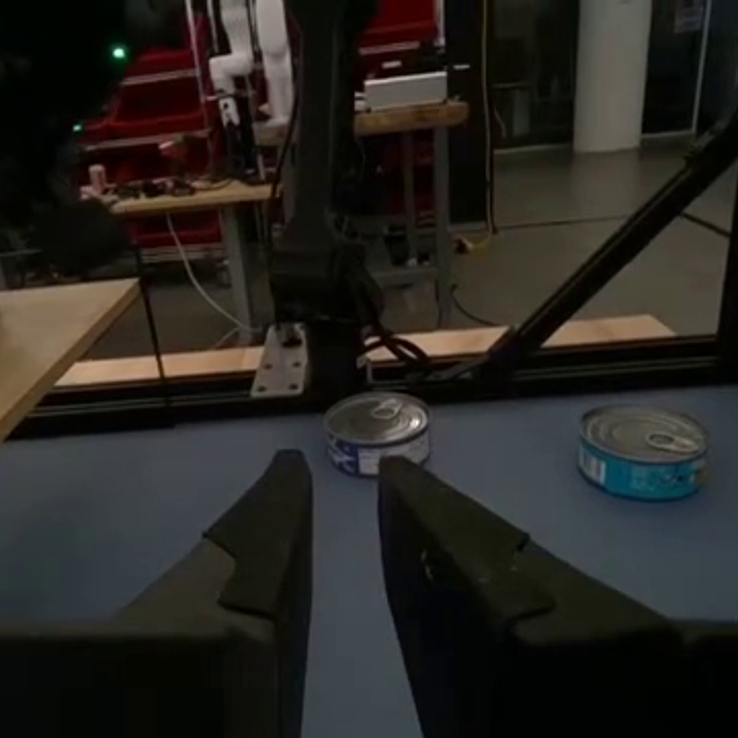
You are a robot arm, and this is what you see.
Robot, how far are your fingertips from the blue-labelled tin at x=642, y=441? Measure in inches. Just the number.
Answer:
16.7
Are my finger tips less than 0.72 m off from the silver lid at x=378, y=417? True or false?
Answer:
true
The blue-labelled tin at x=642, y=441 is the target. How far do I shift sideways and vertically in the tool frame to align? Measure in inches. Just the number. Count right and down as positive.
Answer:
(9.2, 5.8)
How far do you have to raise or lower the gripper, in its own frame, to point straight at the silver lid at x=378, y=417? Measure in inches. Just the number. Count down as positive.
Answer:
6.4
